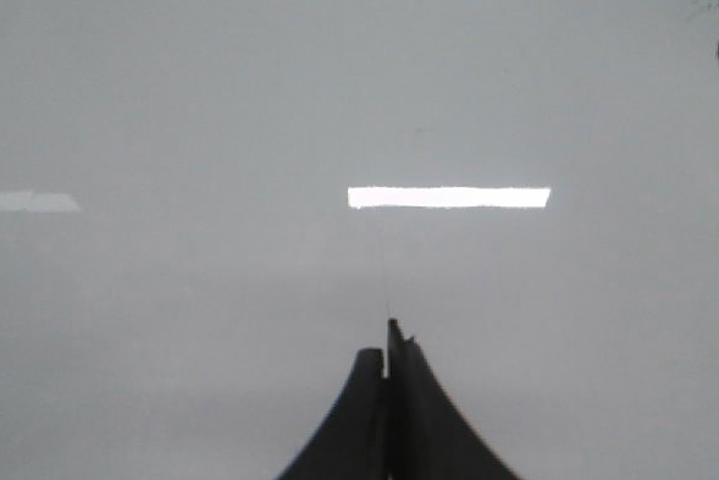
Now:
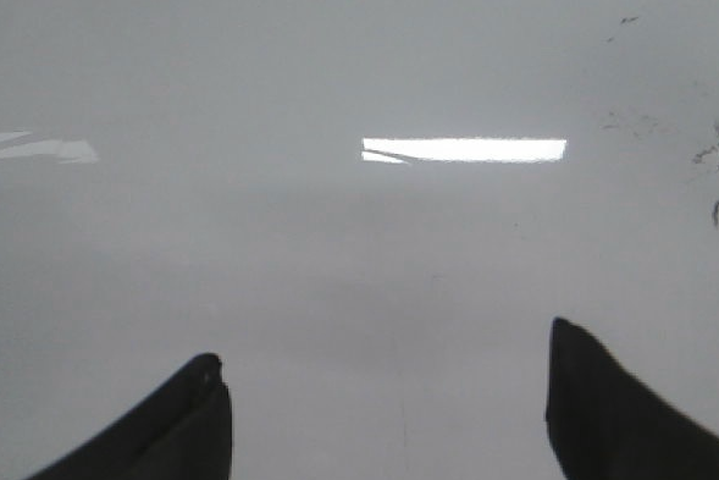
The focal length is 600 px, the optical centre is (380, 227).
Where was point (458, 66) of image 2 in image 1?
out of view
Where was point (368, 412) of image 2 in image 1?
[346, 284]
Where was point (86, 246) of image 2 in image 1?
[34, 108]
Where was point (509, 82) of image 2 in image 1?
out of view
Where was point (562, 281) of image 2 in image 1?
[558, 131]
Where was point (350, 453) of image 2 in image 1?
[327, 333]
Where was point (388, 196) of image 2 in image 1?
[367, 43]
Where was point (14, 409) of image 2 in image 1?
out of view
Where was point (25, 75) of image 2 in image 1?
out of view
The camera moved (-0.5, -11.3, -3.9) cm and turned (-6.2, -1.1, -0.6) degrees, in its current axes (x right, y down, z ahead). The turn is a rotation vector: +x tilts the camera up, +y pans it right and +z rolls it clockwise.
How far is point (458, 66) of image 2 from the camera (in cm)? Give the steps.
Same point in image 1: out of view, so can't triangulate
Depth by eye ≈ 33.7 cm
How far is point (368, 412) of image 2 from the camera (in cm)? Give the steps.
Same point in image 1: (346, 284)
Lens distortion: small
With the camera's turn undone = (346, 284) rotated by (6.2, 1.1, 0.6) degrees = (357, 219)
Parallax in y = 219 - 412 = -193 px
Pixels from centre = 219 - 227 = -8 px
Depth = (focal length * move down - pixels from centre * move ahead) / parallax = (600 * (-11.3) - (-8) * (-3.9)) / (-193) = (-6780 - 31.2) / (-193) = -6811.2 / (-193) = 35.3 cm
